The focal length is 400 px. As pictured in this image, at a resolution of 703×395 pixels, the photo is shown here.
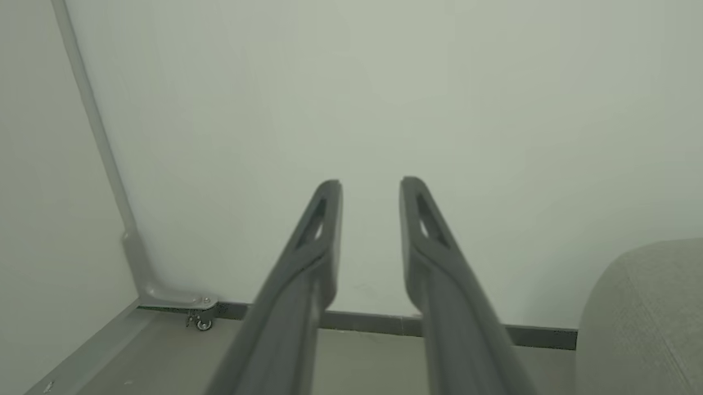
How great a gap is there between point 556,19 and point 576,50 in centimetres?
5.4

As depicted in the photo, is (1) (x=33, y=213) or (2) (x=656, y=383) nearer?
(2) (x=656, y=383)

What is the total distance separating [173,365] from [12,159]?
1.747 feet

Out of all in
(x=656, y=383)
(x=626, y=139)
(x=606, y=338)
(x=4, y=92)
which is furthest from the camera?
(x=4, y=92)

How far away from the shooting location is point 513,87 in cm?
64.3

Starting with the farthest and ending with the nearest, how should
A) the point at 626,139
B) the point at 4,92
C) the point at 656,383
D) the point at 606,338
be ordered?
the point at 4,92
the point at 626,139
the point at 606,338
the point at 656,383

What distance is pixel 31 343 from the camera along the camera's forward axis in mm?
769

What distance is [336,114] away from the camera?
75.5 cm

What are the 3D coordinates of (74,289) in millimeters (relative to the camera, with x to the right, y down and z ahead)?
(-599, 198, 865)

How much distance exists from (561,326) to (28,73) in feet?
3.811

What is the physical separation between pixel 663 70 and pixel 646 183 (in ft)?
0.563

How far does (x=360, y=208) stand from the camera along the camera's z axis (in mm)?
812

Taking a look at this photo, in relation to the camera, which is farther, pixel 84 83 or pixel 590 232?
pixel 84 83

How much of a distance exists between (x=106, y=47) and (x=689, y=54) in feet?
3.404

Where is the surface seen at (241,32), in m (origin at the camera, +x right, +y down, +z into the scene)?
(-0.202, -0.304, 0.757)

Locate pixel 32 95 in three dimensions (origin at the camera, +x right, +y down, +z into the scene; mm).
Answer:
(-635, -204, 804)

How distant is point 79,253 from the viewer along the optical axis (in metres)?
0.885

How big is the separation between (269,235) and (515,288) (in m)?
0.525

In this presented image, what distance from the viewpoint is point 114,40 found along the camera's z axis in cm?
85.0

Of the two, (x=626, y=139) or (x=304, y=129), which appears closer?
(x=626, y=139)

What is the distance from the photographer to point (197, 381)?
33.53 inches

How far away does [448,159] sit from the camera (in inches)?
28.40

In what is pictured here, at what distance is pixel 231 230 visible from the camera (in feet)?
3.086
